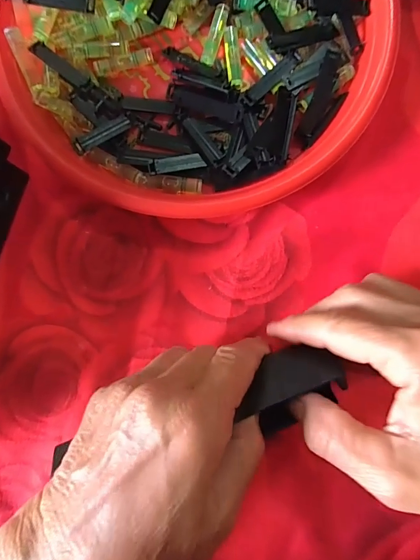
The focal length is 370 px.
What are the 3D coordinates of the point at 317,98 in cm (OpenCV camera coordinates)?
(7.1, -12.1, 23.2)

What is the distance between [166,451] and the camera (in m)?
0.157

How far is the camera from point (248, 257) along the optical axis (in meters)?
0.240

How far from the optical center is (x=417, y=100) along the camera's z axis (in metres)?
0.245

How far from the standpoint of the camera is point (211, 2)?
0.757ft

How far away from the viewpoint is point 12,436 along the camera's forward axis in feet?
0.793

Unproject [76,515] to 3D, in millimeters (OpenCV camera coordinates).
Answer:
(-54, 93, 158)

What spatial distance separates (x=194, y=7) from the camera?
0.232 m

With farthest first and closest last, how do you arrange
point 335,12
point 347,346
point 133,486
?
point 335,12
point 347,346
point 133,486

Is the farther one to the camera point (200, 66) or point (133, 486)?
point (200, 66)

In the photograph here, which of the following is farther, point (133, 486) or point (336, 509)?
point (336, 509)

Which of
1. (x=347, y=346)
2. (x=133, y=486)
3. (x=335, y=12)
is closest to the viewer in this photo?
(x=133, y=486)

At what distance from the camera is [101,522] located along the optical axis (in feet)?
0.504

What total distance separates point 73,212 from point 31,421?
0.136 meters

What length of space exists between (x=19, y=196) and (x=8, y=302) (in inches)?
2.81

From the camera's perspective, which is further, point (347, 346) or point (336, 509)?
point (336, 509)

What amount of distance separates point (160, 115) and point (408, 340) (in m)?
0.200

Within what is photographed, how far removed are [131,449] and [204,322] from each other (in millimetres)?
98

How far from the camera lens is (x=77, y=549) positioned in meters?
0.152

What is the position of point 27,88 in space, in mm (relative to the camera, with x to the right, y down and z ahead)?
(-119, -125, 224)

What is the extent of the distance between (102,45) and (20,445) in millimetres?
269

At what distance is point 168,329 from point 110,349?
0.039m

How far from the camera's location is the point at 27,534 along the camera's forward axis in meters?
0.163
